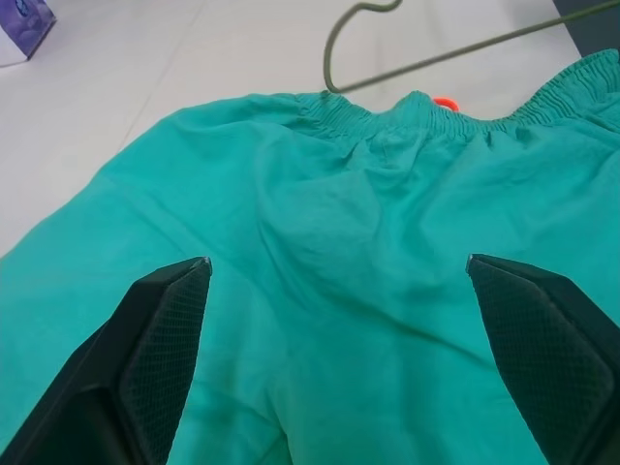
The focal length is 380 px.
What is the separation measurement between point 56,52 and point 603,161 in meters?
0.556

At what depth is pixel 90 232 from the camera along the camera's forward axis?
21.9 cm

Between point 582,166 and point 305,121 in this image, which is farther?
point 305,121

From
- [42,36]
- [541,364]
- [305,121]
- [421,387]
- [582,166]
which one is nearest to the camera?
[541,364]

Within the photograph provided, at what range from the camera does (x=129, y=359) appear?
6.1cm

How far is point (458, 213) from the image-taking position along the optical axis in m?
0.182

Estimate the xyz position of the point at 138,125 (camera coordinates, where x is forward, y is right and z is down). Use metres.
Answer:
(0.338, -0.154, -0.098)

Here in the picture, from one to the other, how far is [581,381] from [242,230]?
0.171 metres

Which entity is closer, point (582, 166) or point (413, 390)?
point (413, 390)

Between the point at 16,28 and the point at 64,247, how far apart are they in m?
0.387

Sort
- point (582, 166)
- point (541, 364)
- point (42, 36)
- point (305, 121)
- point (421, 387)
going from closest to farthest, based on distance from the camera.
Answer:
point (541, 364) < point (421, 387) < point (582, 166) < point (305, 121) < point (42, 36)

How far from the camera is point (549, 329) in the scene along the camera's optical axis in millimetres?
70

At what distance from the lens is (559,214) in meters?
0.184

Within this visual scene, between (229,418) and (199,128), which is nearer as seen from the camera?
(229,418)

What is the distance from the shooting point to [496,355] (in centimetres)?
9.0

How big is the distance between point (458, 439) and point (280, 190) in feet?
0.474

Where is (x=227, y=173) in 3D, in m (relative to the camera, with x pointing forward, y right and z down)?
(0.232, -0.051, -0.037)

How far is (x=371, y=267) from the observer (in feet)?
0.576

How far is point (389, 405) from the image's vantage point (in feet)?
0.509

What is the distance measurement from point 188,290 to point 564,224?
0.177m

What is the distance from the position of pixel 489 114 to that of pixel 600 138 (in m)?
0.070

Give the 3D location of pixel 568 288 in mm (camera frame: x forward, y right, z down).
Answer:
(74, 50, 11)

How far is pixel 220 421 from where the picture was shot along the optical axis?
164 mm
